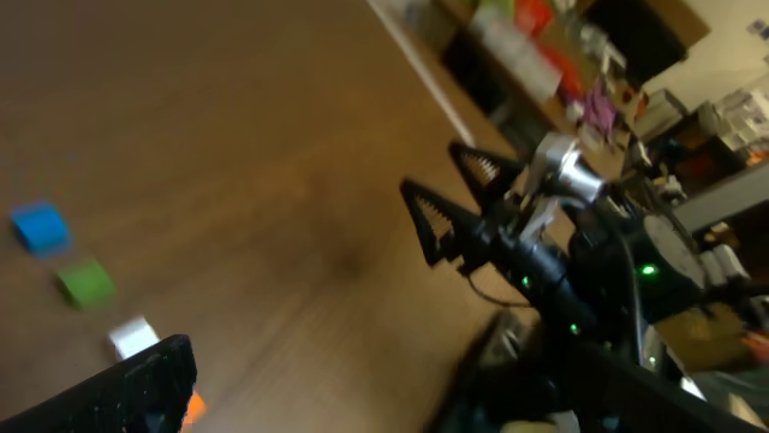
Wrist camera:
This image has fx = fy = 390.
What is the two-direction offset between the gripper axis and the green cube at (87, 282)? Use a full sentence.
The alignment correction needed for the green cube at (87, 282) in the gripper's own frame is 24.2 cm to the left and 10.9 cm down.
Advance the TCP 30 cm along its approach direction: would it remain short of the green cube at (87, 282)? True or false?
False.
